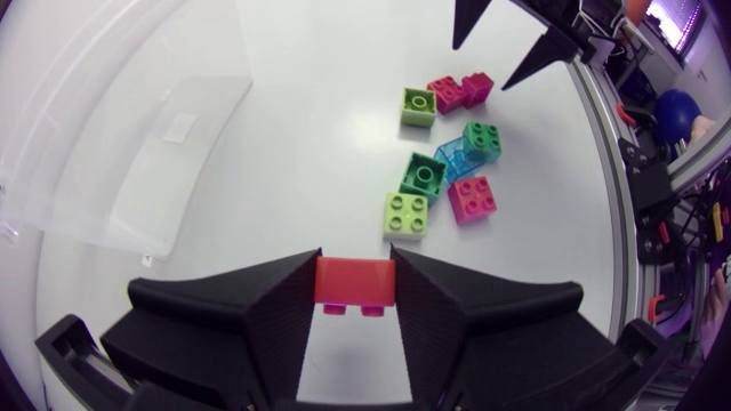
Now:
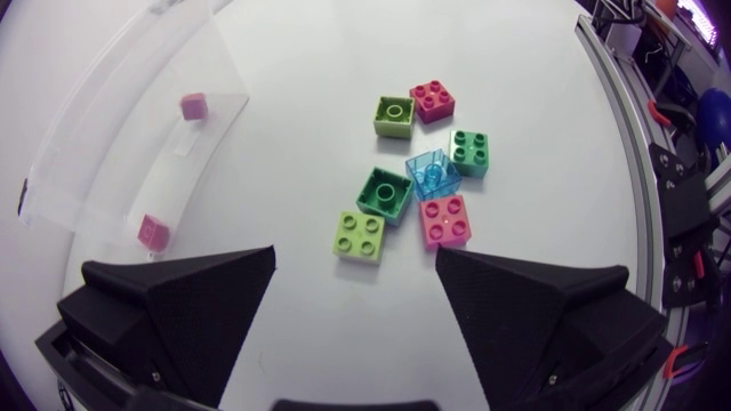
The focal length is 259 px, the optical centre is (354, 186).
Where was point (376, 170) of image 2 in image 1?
[414, 155]
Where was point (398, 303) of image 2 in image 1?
hidden
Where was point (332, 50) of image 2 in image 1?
[338, 39]
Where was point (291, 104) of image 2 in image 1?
[304, 89]
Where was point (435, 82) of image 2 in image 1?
[449, 78]
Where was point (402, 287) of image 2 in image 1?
[444, 259]
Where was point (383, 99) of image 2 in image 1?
[407, 91]
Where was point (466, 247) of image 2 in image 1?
[488, 220]
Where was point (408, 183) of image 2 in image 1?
[443, 166]
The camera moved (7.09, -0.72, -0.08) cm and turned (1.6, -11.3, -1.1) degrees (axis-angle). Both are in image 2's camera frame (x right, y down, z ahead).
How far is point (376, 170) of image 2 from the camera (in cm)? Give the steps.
In image 1: (414, 155)
Lens distortion: small
Corrected for the turn = (414, 155) rotated by (-1.6, 11.3, 1.1) degrees = (471, 162)
Shift in x = 471 - 376 = 95 px
Pixels from centre = 471 - 354 = 117 px
Depth = (focal length * move right - pixels from centre * move ahead) / shift = (259 * 7.09 - 117 * (-0.08)) / 95 = (1836.31 - (-9.36)) / 95 = 1845.67 / 95 = 19.4 cm
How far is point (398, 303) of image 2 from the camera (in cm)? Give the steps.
In image 1: hidden, so can't triangulate
Depth ≈ 16.7 cm
